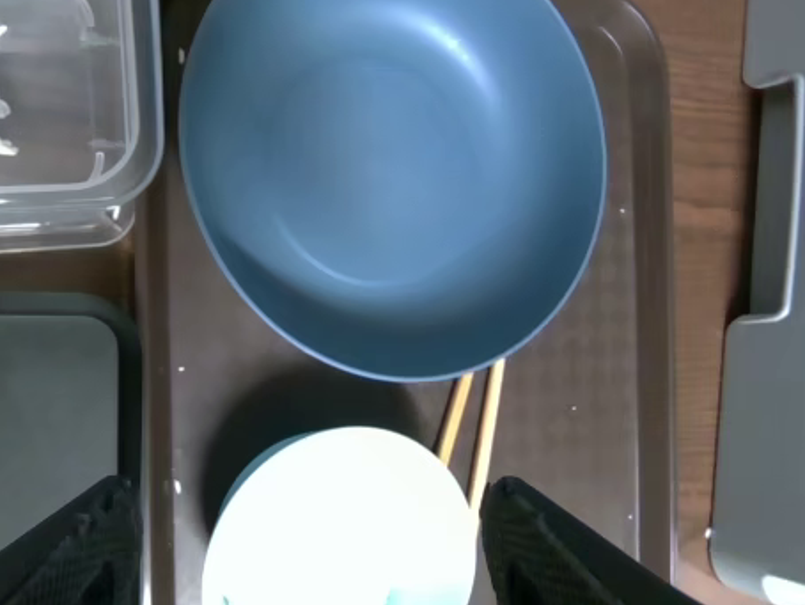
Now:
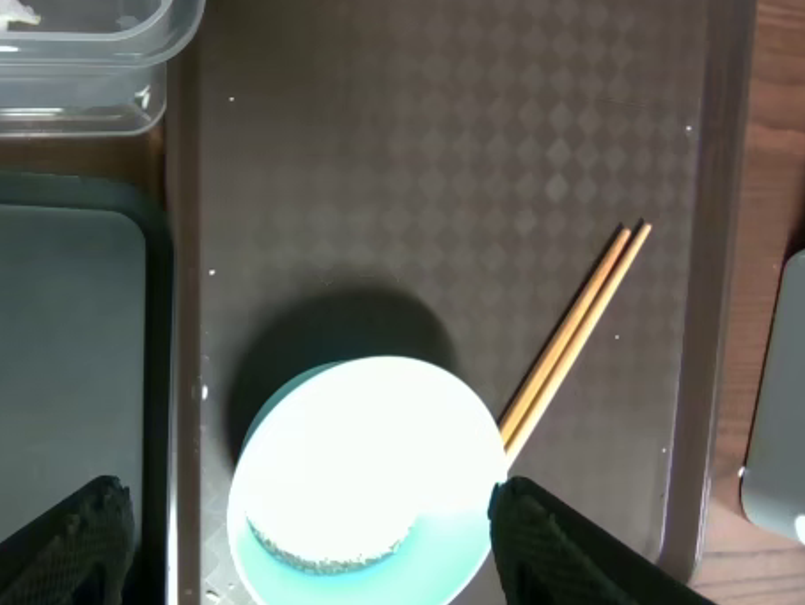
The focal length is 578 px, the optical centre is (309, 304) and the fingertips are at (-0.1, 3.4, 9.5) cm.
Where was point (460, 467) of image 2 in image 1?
[430, 538]
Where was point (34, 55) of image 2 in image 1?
[10, 205]
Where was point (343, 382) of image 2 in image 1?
[313, 452]
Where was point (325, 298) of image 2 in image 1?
[289, 385]
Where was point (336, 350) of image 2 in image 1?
[302, 432]
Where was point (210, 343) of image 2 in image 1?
[181, 436]
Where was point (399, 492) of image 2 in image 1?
[373, 564]
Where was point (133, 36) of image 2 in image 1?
[99, 184]
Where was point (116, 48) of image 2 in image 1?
[83, 195]
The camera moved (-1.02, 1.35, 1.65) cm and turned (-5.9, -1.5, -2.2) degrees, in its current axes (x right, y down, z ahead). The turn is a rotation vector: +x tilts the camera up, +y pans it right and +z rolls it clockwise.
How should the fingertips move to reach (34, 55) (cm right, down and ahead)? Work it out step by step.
Match in image 1: (10, 205)
Lens distortion: small
With the camera's turn undone = (10, 205) rotated by (5.9, 1.5, 2.2) degrees = (27, 133)
Shift in y = 133 − 55 = 78 px
Pixels from centre = 133 − 304 = -171 px
Depth = (focal length × move down − pixels from centre × move ahead) / shift = (578 × 1.35 − (-171) × 1.65) / 78 = (780.3 − (-282.15)) / 78 = 1062.45 / 78 = 13.6 cm
Right of the camera = (x − centre x) × depth / focal length = (34 − 309) × 13.6 / 578 = -6.5 cm
Down from the camera = (y − centre y) × depth / focal length = (55 − 304) × 13.6 / 578 = -5.9 cm
Offset = (right, down, depth) − fingertips = (-6.5, -5.9, 13.6) − (-0.1, 3.4, 9.5) = (-6.4, -9.3, 4.1) cm
Between the fingers? no
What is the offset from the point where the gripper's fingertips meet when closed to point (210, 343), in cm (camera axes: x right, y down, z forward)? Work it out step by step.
Match in image 1: (181, 436)
Lens distortion: small
With the camera's turn undone = (181, 436) rotated by (5.9, 1.5, 2.2) degrees = (195, 369)
Shift in y = 369 − 343 = 26 px
Pixels from centre = 369 − 304 = 65 px
Depth = (focal length × move down − pixels from centre × move ahead) / shift = (578 × 1.35 − 65 × 1.65) / 26 = (780.3 − 107.25) / 26 = 673.05 / 26 = 25.9 cm
Right of the camera = (x − centre x) × depth / focal length = (210 − 309) × 25.9 / 578 = -4.4 cm
Down from the camera = (y − centre y) × depth / focal length = (343 − 304) × 25.9 / 578 = 1.7 cm
Offset = (right, down, depth) − fingertips = (-4.4, 1.7, 25.9) − (-0.1, 3.4, 9.5) = (-4.3, -1.7, 16.4) cm
Between the fingers? no
